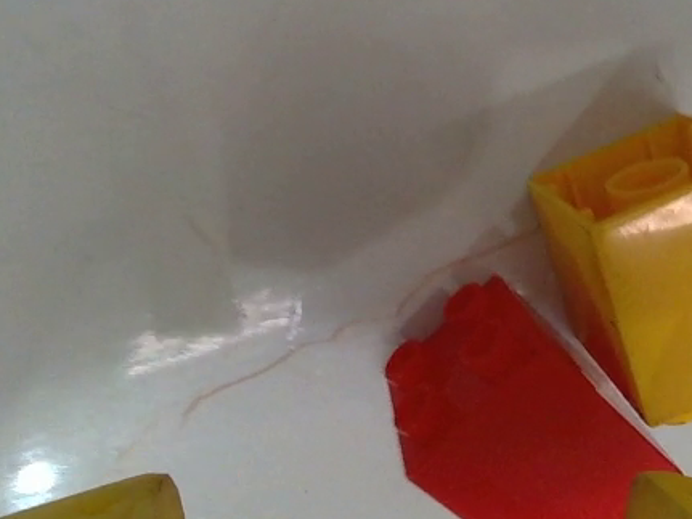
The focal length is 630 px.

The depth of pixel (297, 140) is 11 cm.
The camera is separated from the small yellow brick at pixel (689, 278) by 9 cm.
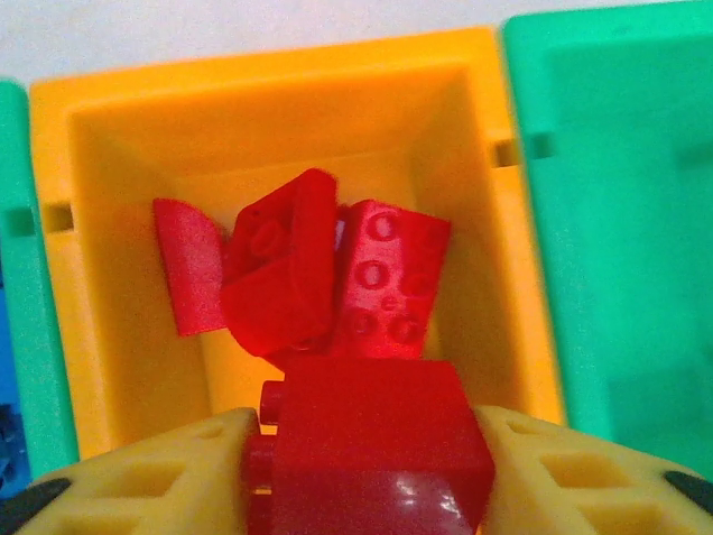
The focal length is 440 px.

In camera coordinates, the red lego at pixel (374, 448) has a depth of 8 cm.
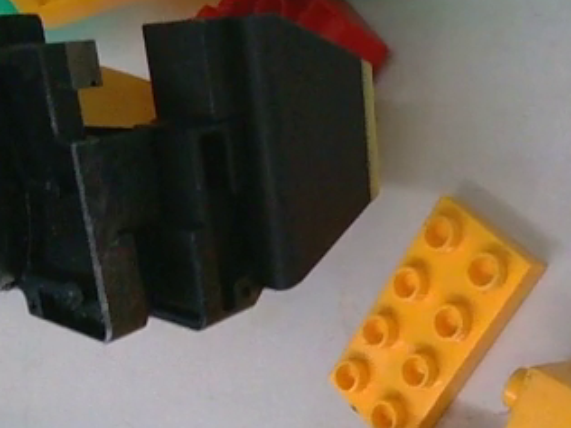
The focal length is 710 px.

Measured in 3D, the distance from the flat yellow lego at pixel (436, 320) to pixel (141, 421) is 15 cm.
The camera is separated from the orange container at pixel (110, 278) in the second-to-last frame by 11 cm.
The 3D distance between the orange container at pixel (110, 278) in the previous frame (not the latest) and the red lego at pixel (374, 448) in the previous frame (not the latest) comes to 8 cm.
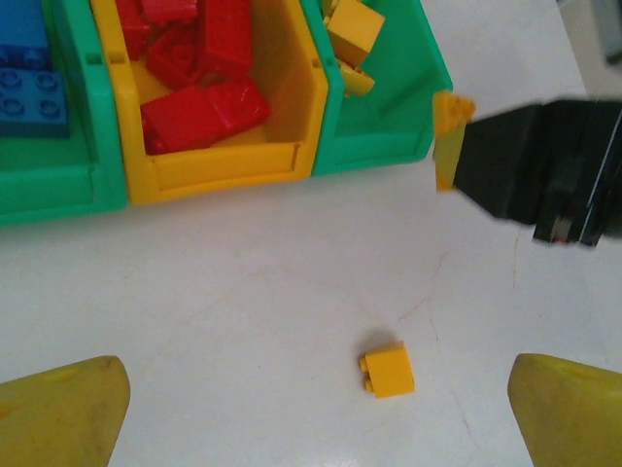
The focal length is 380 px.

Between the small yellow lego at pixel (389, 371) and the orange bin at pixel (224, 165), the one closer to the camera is the orange bin.
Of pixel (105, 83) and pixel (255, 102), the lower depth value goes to pixel (105, 83).
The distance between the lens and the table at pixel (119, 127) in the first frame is 11 cm.
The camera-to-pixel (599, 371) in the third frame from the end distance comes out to 11 cm.
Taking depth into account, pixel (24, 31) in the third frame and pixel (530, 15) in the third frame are 12 cm apart.
